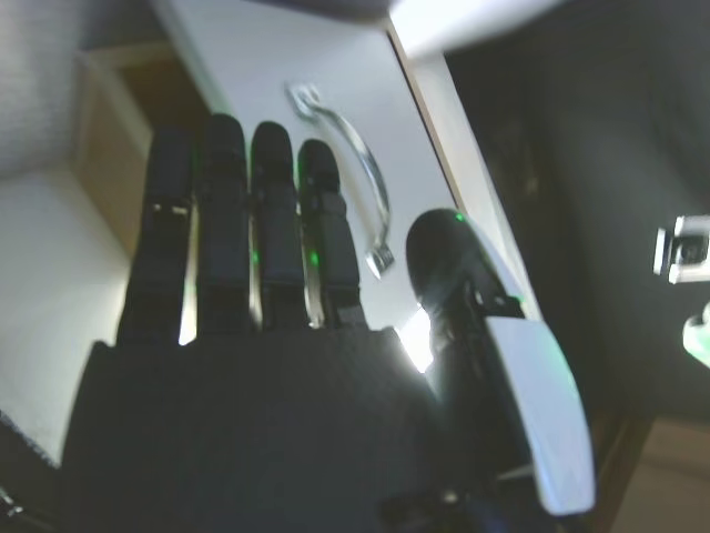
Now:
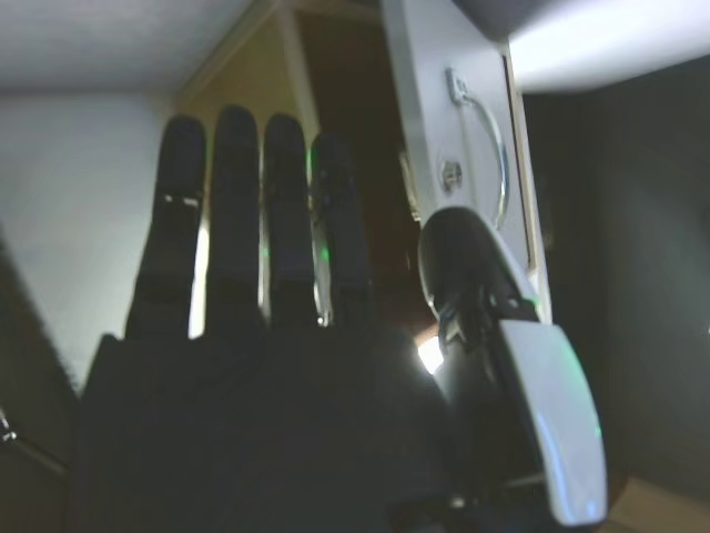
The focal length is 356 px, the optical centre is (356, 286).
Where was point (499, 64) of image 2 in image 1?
[382, 44]
